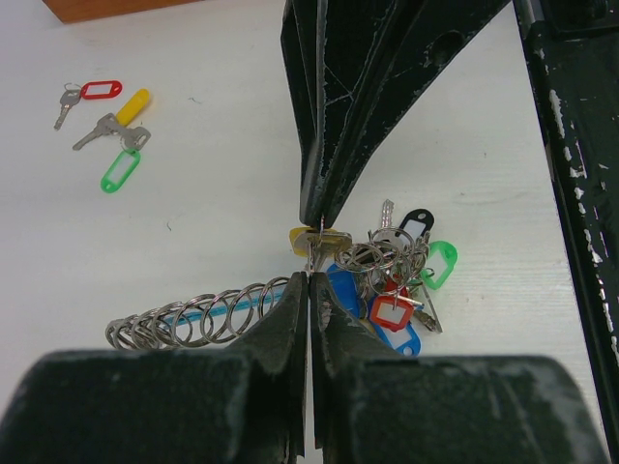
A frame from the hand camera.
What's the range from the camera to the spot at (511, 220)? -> 27.1 cm.
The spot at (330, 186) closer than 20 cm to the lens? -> Yes.
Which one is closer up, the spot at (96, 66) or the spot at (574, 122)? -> The spot at (574, 122).
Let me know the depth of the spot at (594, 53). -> 30.8 cm.
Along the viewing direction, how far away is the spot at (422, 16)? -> 8.9 cm.
